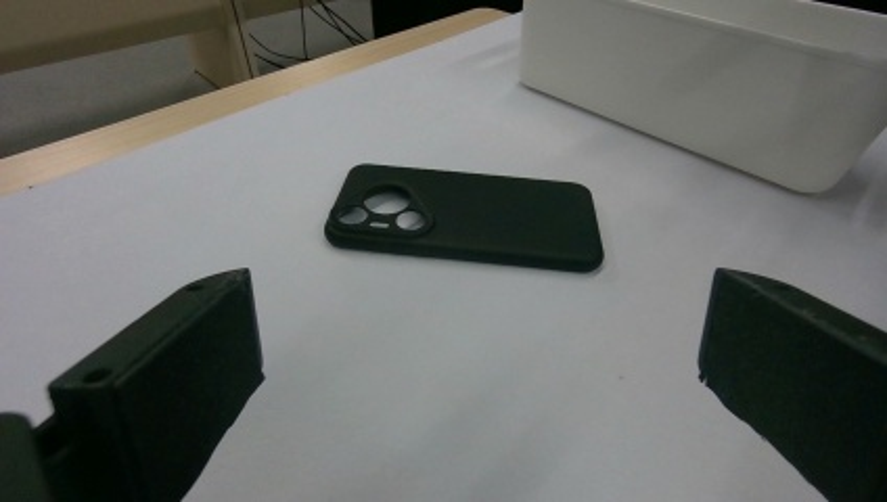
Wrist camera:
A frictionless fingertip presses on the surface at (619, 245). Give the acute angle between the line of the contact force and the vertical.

0°

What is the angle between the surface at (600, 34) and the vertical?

2°

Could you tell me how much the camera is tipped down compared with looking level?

45°

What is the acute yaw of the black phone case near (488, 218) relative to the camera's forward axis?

88°

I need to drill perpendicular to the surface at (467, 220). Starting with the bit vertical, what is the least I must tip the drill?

1°

